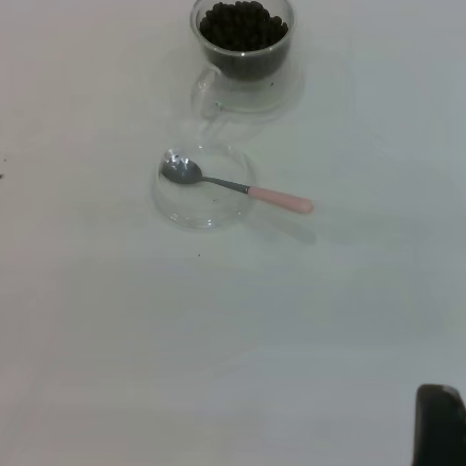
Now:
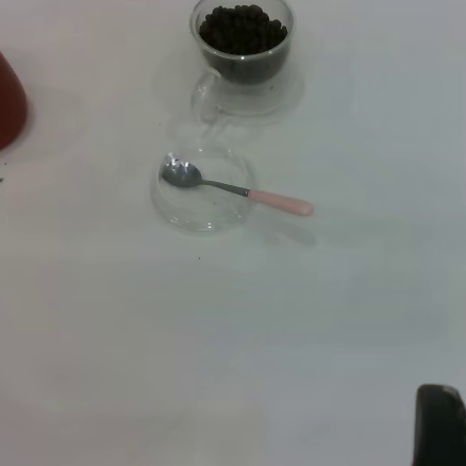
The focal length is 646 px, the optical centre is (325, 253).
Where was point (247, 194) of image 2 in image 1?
[247, 191]
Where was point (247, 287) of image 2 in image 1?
[247, 285]
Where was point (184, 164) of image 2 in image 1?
[184, 160]
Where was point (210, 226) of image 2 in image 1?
[210, 223]
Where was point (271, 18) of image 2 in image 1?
[272, 14]
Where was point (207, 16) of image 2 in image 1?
[208, 12]
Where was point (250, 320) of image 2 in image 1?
[250, 318]
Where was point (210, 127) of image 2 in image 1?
[210, 123]
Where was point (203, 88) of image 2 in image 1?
[204, 85]
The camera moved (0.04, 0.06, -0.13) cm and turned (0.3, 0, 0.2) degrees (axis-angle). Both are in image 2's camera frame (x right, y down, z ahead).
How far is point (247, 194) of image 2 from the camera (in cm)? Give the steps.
Match in image 1: (247, 191)
Lens distortion: small
With the camera's turn undone = (247, 191) rotated by (-0.3, 0, -0.2) degrees = (247, 195)
Parallax in y = 195 - 194 = 1 px, too small to triangulate
Depth ≈ 52.9 cm
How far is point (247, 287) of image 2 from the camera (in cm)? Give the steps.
Match in image 1: (247, 285)
Lens distortion: small
With the camera's turn undone = (247, 285) rotated by (-0.3, 0, -0.2) degrees = (247, 289)
Parallax in y = 289 - 287 = 2 px, too small to triangulate
Depth ≈ 50.1 cm
